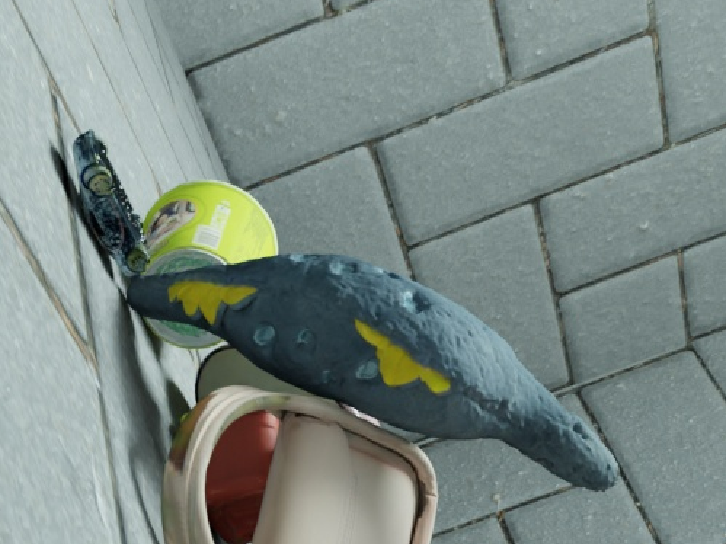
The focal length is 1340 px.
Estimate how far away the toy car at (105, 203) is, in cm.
89.3
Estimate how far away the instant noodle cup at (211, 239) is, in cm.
101.5
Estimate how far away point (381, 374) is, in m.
0.817
